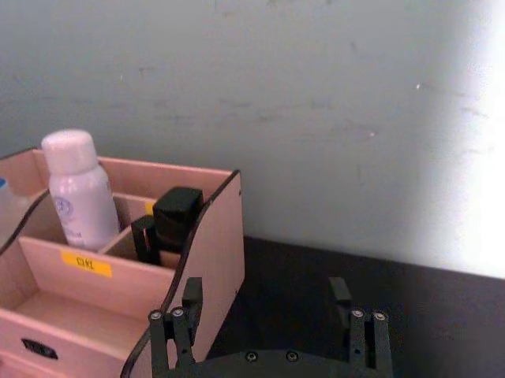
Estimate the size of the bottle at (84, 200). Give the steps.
True size ≈ 10.1 cm
Edges: (59, 130), (101, 248)
Apparent size = sqrt((101 - 59)^2 + (248 - 130)^2) = 125 px
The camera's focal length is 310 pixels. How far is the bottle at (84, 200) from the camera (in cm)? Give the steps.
Depth = focal length * true size / apparent size = 310 * 10.1 / 125 = 25.0 cm
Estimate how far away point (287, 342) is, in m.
0.284
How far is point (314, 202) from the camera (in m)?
0.397
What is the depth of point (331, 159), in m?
0.365
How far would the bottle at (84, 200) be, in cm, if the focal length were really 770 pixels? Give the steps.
Depth = focal length * true size / apparent size = 770 * 10.1 / 125 = 62.2 cm
